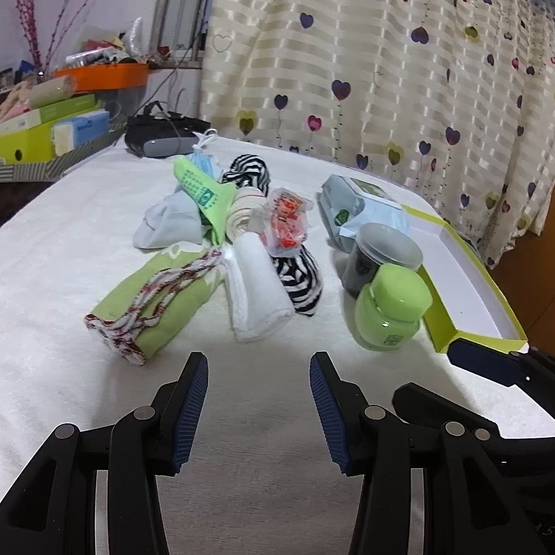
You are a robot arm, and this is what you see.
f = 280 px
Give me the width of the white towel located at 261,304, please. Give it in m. approximately 0.042m
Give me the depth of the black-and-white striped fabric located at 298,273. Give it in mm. approximately 240mm
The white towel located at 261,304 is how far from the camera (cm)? approximately 20.3cm
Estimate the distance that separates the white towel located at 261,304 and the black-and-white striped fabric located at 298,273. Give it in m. approximately 0.055m
